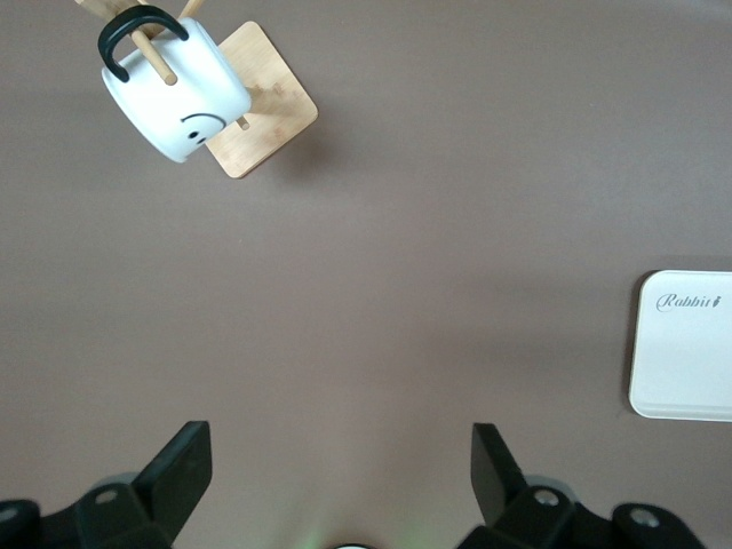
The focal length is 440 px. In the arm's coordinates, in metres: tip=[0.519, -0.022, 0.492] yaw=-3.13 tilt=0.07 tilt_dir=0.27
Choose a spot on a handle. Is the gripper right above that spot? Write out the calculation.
Handle: pixel (128, 20)
Where the gripper would land: (385, 285)
Error right in the picture ≈ -0.167 m
Error up in the picture ≈ 0.234 m
Picture right, in the arm's axes = (cos(yaw), sin(yaw)) = (cos(-3.13), sin(-3.13)) = (-1.000, -0.012)
Picture up, in the arm's axes = (-sin(yaw), cos(yaw)) = (0.012, -1.000)
Move = error right × picture right + error up × picture up = -0.167 × (-1.000, -0.012) + 0.234 × (0.012, -1.000) = (0.170, -0.232) m
Goal = tip + move = (0.519, -0.022) + (0.170, -0.232) = (0.689, -0.254) m
Distance to move = √(0.170² + (-0.232)²) = 0.288 m
Lined up (within 0.02 m)? 0.288 ≥ 0.02, so no
